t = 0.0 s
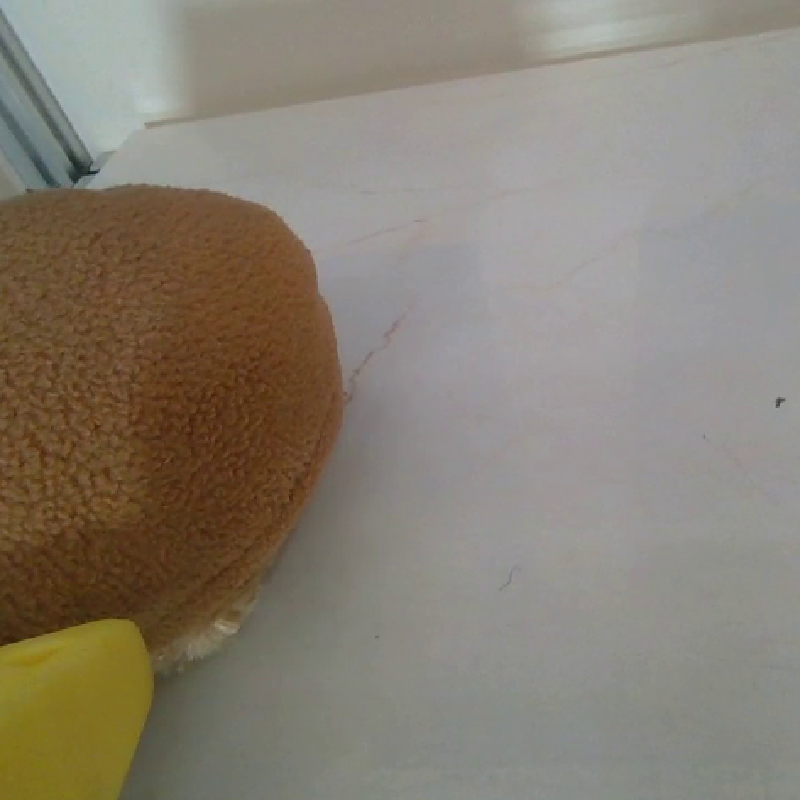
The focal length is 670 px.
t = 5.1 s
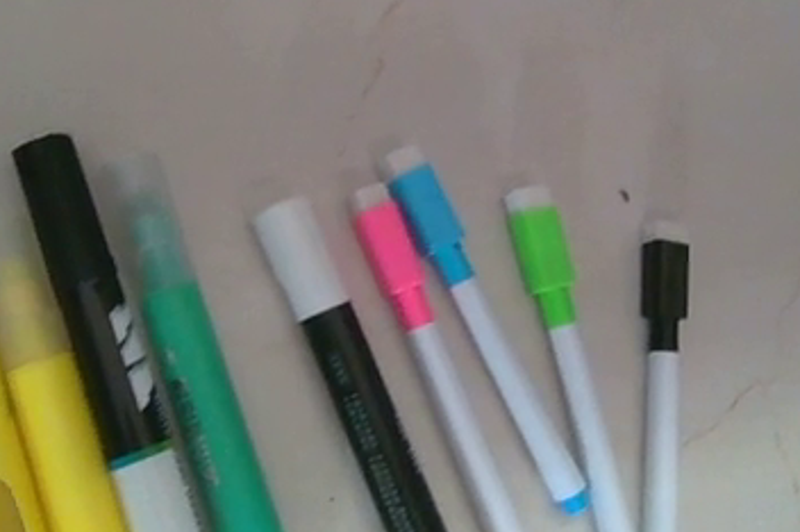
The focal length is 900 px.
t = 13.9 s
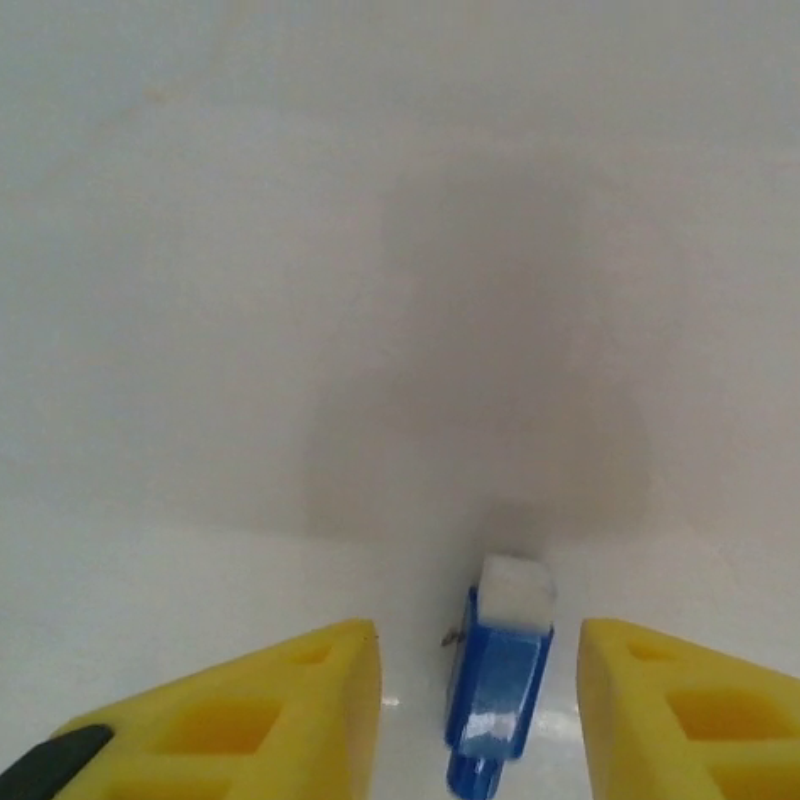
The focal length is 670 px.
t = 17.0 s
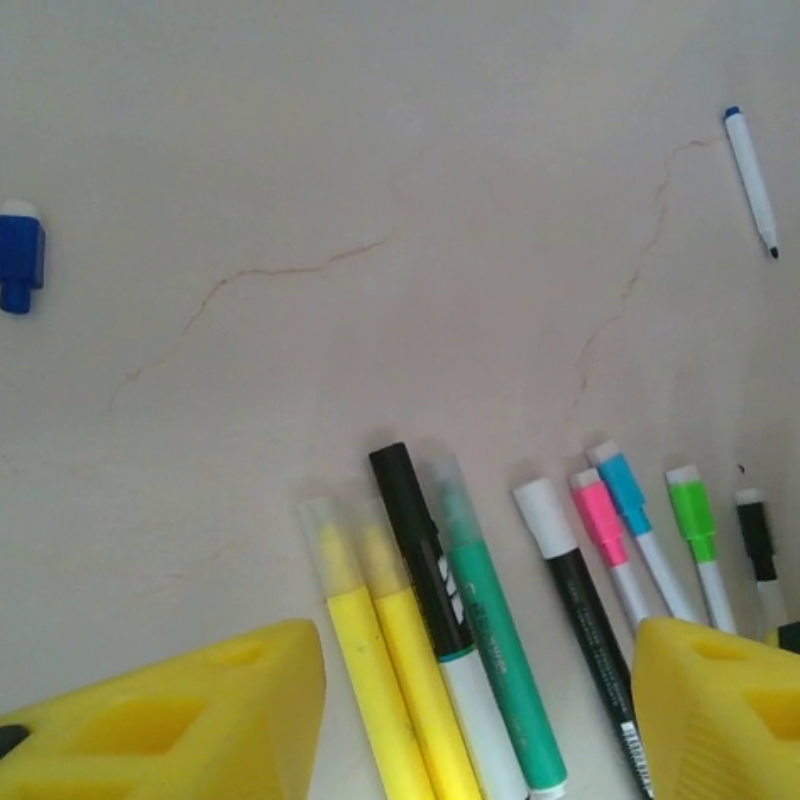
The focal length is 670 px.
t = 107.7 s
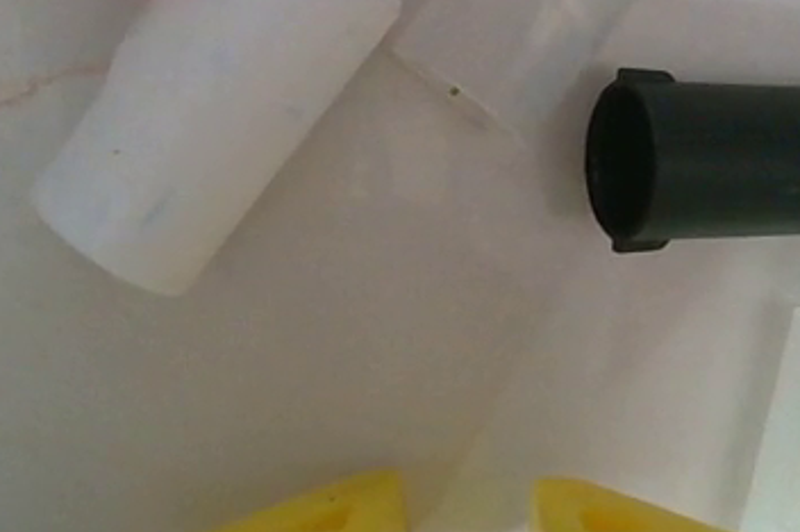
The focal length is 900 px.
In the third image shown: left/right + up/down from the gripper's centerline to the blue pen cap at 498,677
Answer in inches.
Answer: right by 0.1 inches; down by 0.3 inches
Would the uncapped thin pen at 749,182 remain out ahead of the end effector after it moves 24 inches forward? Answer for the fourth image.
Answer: nope
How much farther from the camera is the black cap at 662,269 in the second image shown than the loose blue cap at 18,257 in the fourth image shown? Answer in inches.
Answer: 2.0 inches
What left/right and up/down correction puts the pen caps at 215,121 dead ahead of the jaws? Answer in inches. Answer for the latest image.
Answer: left by 0.8 inches; up by 1.8 inches
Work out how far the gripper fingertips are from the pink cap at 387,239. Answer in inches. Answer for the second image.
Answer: 6.1 inches
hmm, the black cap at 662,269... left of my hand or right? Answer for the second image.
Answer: right
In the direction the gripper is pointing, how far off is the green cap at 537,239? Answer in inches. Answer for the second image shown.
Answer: 6.4 inches
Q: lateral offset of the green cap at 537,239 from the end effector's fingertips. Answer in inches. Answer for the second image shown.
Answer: right by 0.9 inches
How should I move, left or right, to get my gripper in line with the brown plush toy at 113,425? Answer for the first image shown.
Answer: left
